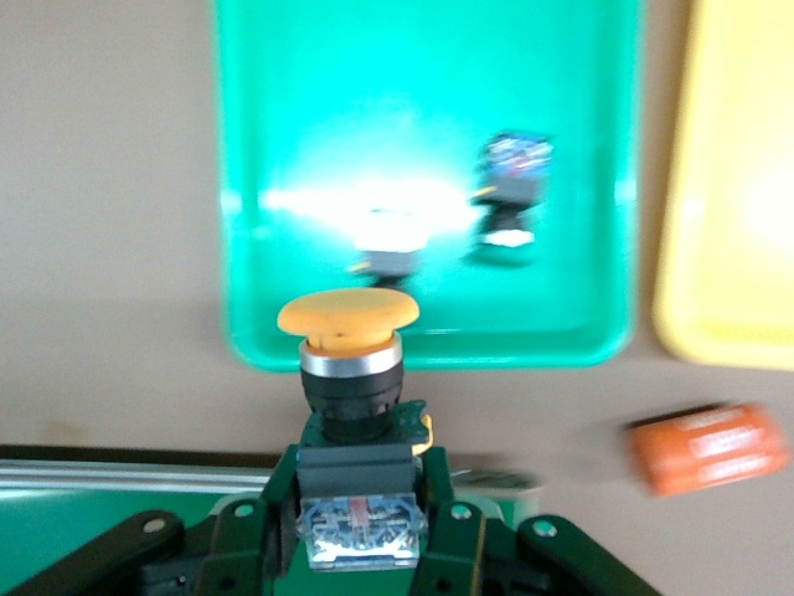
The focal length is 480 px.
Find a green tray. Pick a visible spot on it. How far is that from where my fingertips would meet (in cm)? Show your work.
Where the fingertips would meet: at (368, 474), depth ≈ 16.4 cm
Green tray: at (362, 106), depth ≈ 30.9 cm
Ahead = object depth − fingertip depth = 30.9 − 16.4 = 14.5 cm
Right of the fingertips ≈ -1.3 cm
Down from the fingertips ≈ -18.5 cm
Straight-line distance = √(ahead² + right² + down²) = √(14.5² + (-1.3)² + (-18.5)²) = 23.5 cm
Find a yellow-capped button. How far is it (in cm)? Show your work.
Pixel: (340, 322)
Opposite edges: (281, 328), (417, 316)
Size in pixels = √((417 − 281)² + (328 − 316)²) = 137 px
True size ≈ 4.2 cm
Depth = focal length × true size / size in pixels = 480 × 4.2 / 137 = 14.7 cm
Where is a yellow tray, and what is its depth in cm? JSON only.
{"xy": [723, 307], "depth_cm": 32.6}
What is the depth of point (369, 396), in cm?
13.4
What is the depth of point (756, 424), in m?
0.304
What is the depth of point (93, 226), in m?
0.312
